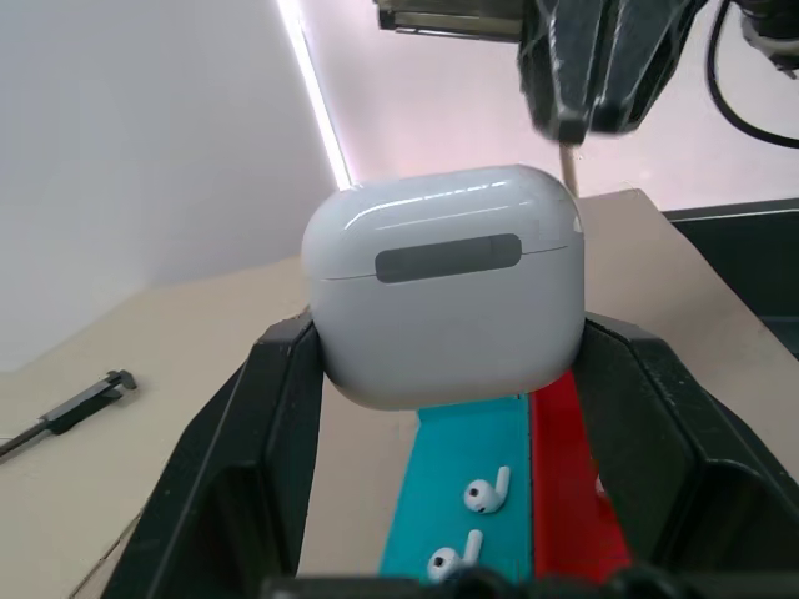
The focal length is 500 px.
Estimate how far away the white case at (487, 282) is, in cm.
8.8
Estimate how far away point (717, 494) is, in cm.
6.1
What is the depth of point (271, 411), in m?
0.07
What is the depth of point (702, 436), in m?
0.06
